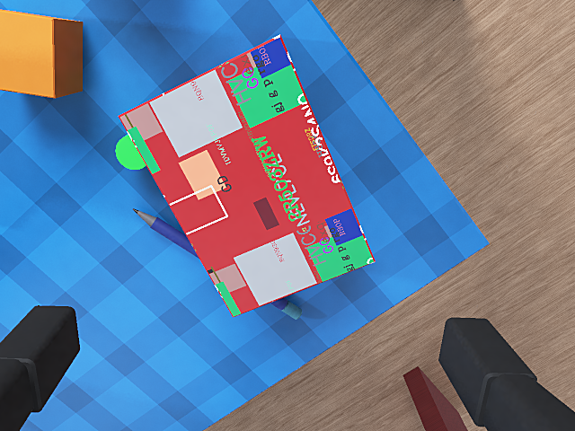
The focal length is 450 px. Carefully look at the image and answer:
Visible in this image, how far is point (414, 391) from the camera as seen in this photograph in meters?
1.320

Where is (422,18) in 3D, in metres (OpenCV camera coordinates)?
(0.303, -0.445, 1.034)

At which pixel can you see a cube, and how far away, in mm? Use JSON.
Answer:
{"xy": [29, 53], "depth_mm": 214}

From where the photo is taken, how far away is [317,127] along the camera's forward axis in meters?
0.188

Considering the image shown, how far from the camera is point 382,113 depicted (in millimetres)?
271

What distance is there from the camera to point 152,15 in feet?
0.804

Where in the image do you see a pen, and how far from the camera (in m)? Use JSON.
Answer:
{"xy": [185, 245], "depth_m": 0.287}

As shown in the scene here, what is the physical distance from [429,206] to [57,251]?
24.9 centimetres

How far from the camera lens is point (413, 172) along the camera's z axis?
285 mm

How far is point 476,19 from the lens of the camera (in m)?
1.040

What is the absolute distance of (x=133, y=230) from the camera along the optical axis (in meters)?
0.291

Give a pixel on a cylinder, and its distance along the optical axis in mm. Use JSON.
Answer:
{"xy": [128, 153], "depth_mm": 244}

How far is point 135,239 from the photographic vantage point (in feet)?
0.962

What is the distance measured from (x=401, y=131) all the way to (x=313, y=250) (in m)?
0.110

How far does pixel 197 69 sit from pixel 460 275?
1.178 meters

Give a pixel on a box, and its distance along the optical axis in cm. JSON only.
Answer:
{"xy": [251, 179], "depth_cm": 19.5}

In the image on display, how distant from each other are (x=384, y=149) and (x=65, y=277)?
23.0 centimetres

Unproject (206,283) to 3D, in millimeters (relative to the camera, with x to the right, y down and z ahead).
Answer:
(-57, 47, 307)
